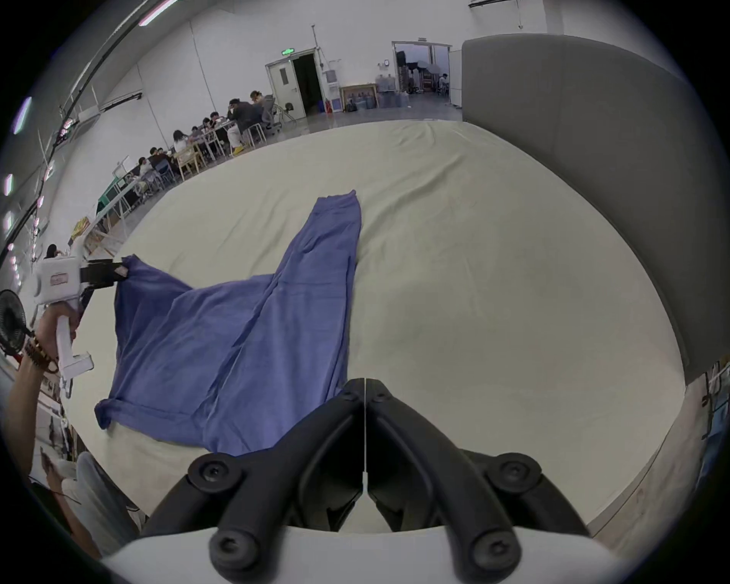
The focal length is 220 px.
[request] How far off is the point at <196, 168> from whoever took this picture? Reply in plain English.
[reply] It's 347.8 cm away.
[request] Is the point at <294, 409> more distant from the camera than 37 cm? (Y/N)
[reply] N.
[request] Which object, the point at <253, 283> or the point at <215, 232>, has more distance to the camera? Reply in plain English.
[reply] The point at <215, 232> is further away.
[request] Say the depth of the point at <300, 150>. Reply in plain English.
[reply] Approximately 73.0 cm.
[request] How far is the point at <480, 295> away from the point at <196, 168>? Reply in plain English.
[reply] About 587.2 cm.
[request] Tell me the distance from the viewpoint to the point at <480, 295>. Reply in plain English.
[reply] Maybe 24.8 cm.
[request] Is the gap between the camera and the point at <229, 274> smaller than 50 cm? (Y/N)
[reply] Y.
